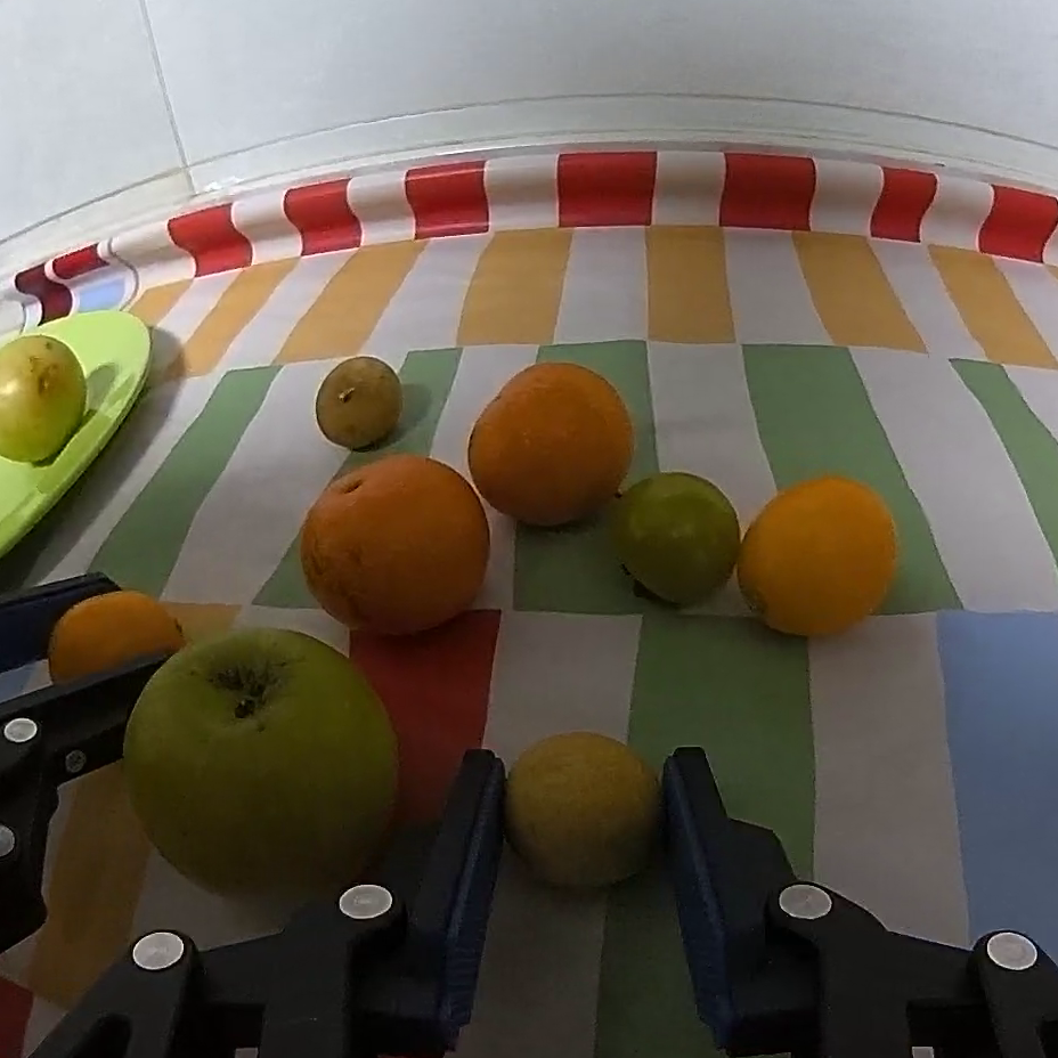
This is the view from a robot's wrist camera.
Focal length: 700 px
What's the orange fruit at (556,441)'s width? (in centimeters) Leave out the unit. 3.7
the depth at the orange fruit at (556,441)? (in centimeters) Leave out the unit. 15.4
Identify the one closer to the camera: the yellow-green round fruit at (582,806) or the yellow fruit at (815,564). yellow-green round fruit
